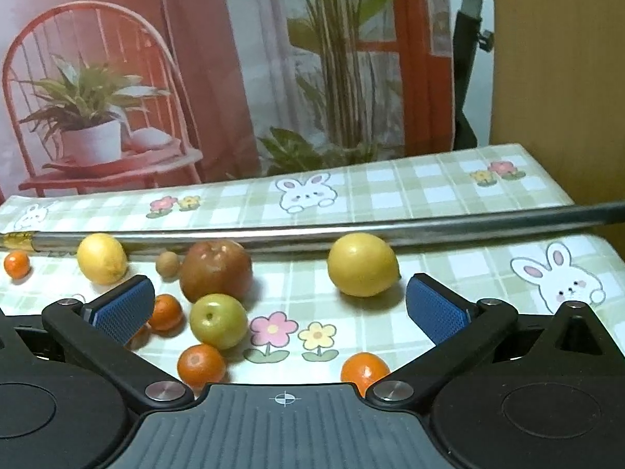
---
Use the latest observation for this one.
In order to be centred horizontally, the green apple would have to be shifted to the right.
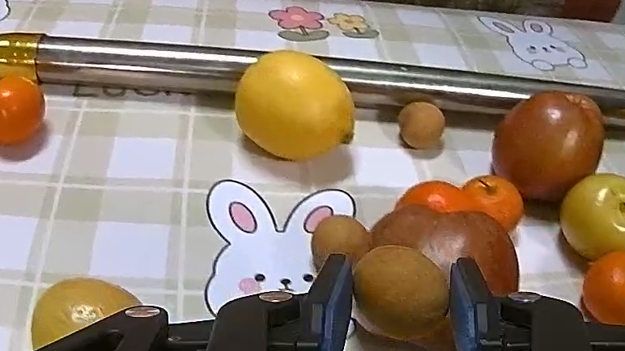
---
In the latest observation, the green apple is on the right.
